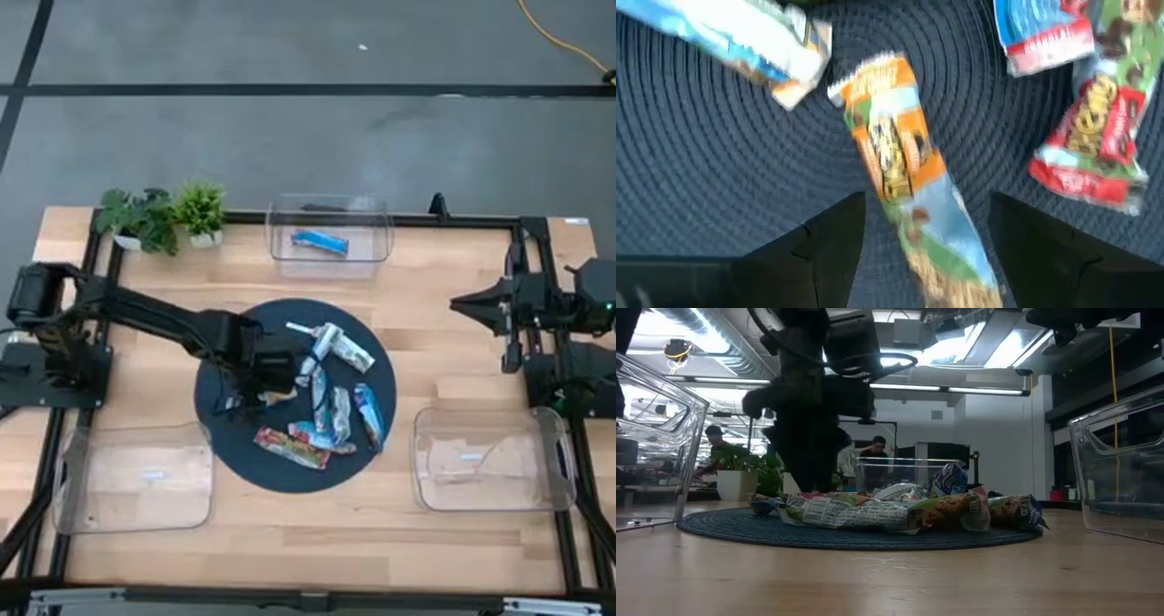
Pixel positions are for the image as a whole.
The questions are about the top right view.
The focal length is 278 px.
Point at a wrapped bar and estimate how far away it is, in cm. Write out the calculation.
Position in the image: (907, 183)
Endpoints: (884, 207), (949, 175)
Size in the image = √((949 - 884)² + (207 - 175)²) = 72 px
Physical size ≈ 2.8 cm
Depth = focal length × physical size / size in the image = 278 × 2.8 / 72 = 10.8 cm
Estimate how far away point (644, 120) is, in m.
0.12
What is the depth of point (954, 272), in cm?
10.8
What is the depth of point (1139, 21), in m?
0.10
